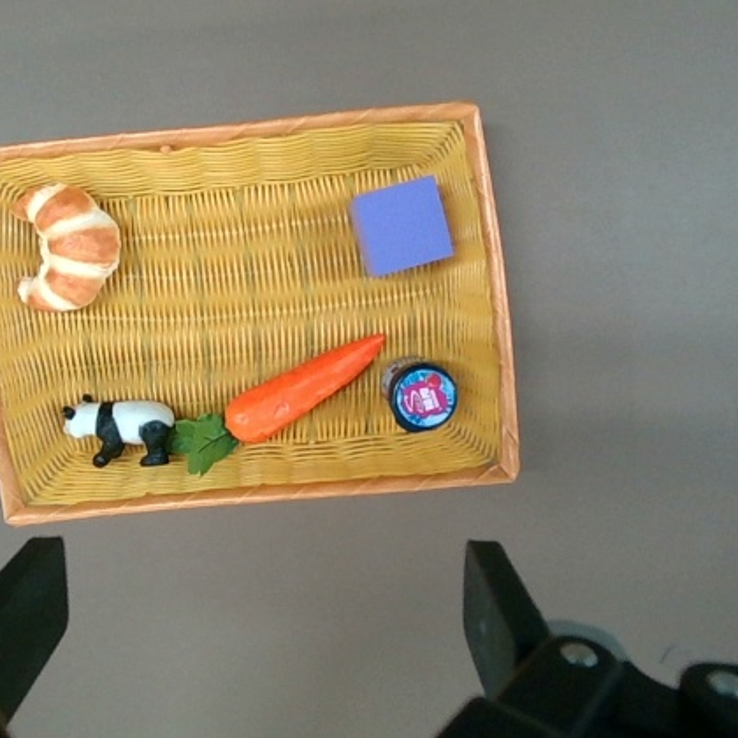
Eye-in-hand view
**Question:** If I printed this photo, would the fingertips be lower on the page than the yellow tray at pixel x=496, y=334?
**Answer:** yes

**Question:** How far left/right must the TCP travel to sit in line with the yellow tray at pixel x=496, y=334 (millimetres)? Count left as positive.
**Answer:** -148

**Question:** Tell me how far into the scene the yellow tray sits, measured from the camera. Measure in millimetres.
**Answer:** 499

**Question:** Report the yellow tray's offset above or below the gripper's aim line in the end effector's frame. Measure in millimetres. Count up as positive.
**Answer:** +25

